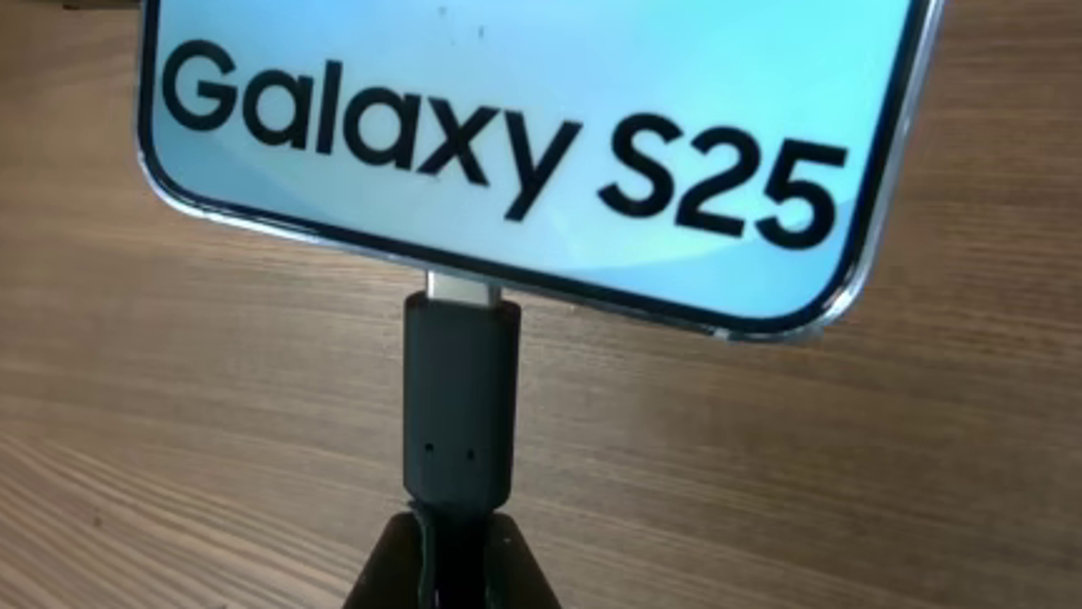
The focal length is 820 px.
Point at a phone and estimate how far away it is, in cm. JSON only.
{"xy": [539, 31], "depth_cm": 7.1}
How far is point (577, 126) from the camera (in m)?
0.070
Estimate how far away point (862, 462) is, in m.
0.278
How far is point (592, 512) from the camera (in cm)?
31.9
